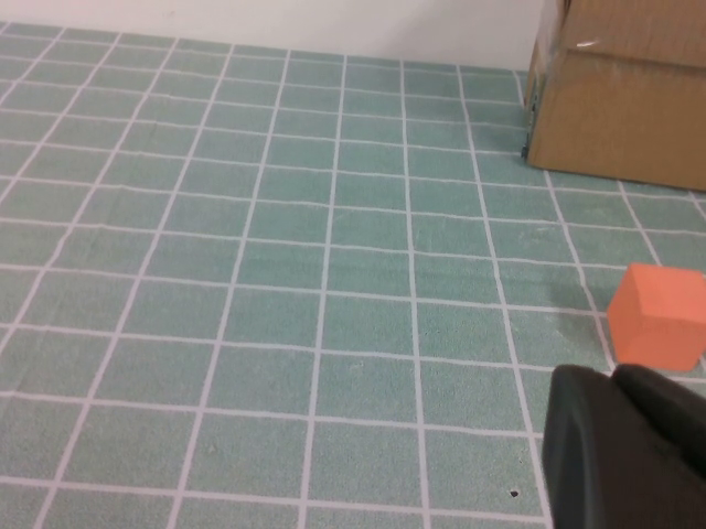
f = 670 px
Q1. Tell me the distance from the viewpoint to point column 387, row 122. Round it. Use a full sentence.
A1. The estimated depth of point column 387, row 122 from the camera is 51 cm.

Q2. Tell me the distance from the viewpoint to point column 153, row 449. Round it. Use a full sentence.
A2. The estimated depth of point column 153, row 449 from the camera is 28 cm.

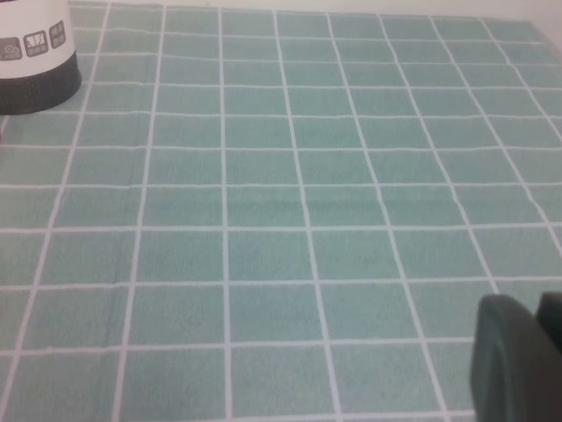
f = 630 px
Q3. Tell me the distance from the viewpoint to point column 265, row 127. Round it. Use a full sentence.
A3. The estimated depth of point column 265, row 127 from the camera is 44 cm.

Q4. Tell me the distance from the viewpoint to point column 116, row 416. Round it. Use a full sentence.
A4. The estimated depth of point column 116, row 416 from the camera is 27 cm.

